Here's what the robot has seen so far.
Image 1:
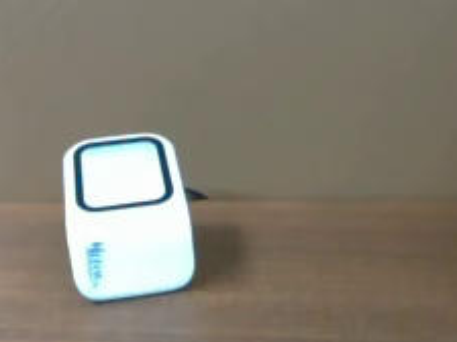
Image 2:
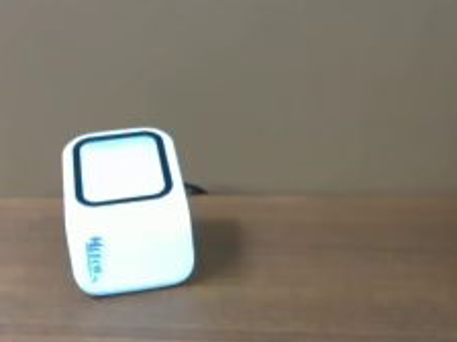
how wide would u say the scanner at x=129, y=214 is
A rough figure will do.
~0.09 m.
